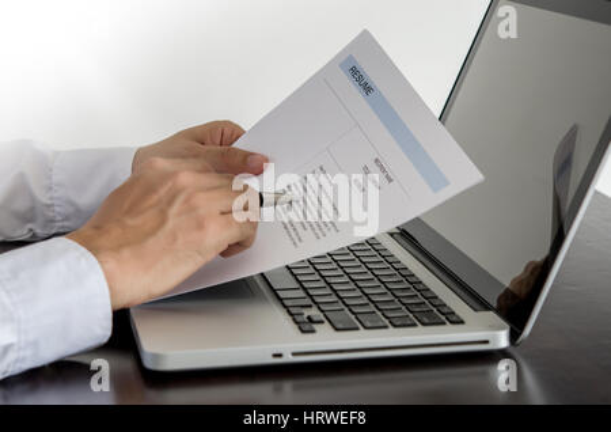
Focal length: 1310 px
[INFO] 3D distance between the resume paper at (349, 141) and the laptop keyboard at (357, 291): 10.2 centimetres
